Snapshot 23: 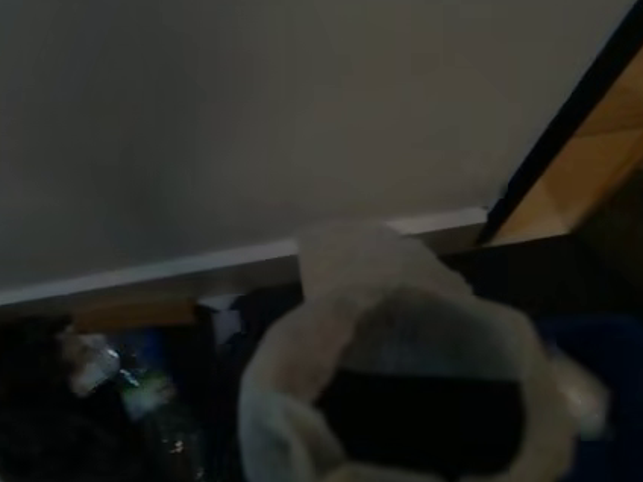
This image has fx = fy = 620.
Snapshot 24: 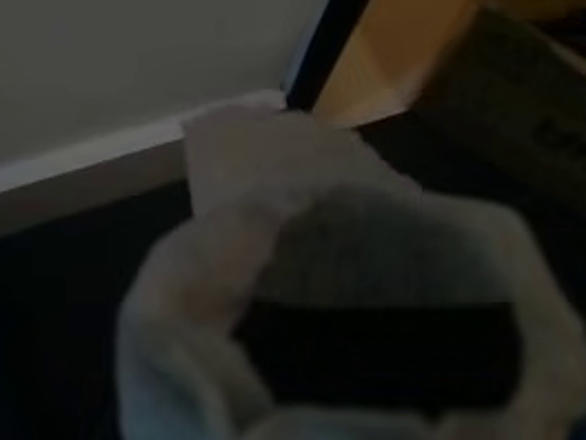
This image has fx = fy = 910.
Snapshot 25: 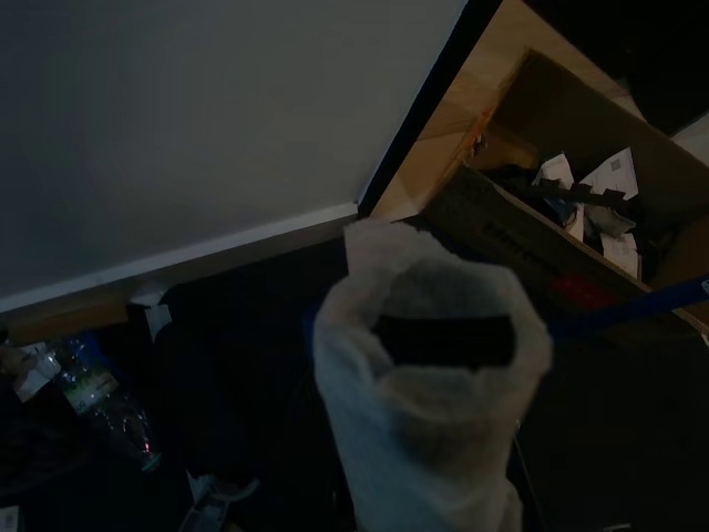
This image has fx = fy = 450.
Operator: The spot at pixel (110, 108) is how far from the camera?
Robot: 11.7in
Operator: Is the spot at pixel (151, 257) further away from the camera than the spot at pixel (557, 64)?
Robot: No
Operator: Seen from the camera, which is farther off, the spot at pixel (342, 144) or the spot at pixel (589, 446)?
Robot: The spot at pixel (589, 446)
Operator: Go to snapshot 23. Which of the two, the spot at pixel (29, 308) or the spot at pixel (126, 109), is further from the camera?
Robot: The spot at pixel (29, 308)
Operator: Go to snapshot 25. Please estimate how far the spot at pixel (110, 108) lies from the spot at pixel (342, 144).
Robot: 9.2in
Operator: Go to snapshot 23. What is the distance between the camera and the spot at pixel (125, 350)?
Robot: 25.7in
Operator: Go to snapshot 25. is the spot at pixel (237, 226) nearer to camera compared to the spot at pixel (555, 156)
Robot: Yes
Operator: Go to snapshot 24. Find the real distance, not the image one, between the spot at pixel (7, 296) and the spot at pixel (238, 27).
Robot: 10.5in
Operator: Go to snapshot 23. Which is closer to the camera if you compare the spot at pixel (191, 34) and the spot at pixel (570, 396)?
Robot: The spot at pixel (191, 34)
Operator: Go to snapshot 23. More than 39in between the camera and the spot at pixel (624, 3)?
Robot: No
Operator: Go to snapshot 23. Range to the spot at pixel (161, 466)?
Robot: 23.9in
